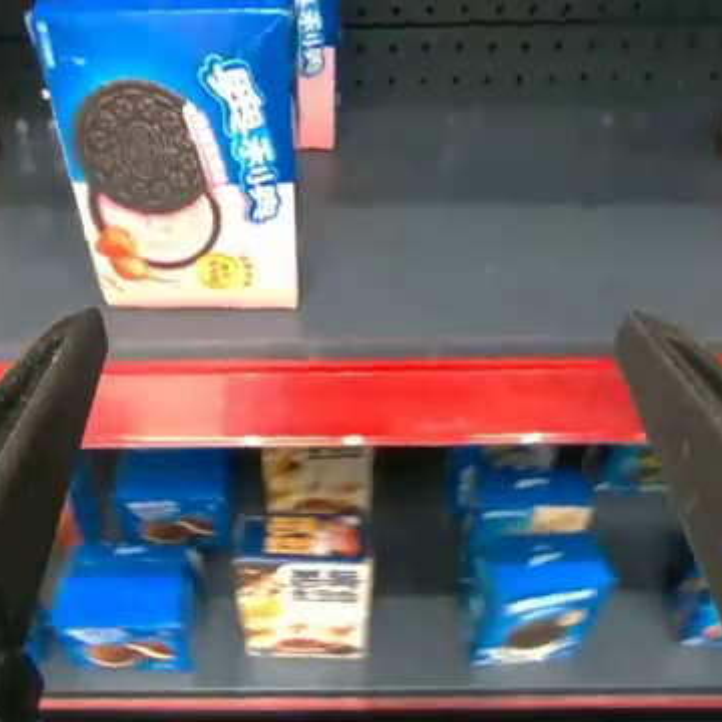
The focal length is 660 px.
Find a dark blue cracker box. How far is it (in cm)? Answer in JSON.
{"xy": [542, 574], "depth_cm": 52.6}
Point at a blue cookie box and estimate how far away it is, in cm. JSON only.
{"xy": [123, 598], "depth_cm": 55.8}
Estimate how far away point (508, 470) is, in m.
0.606
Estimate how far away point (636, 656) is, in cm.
60.3
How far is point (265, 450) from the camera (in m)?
0.654
